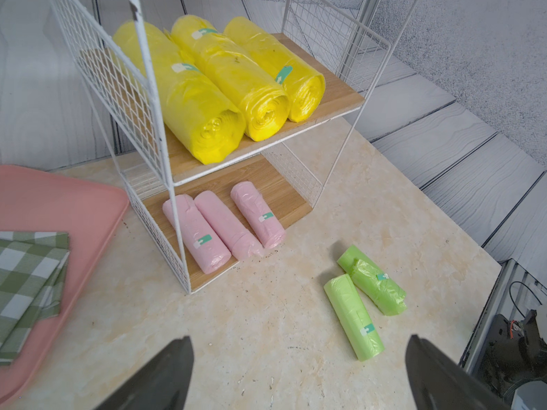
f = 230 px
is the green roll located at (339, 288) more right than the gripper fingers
Yes
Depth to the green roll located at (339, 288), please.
Approx. 16 inches
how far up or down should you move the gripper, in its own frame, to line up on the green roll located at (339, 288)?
Down by 8 inches
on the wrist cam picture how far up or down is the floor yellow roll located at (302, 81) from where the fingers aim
Up by 4 inches
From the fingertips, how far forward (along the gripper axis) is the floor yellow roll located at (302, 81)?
Approx. 8 inches
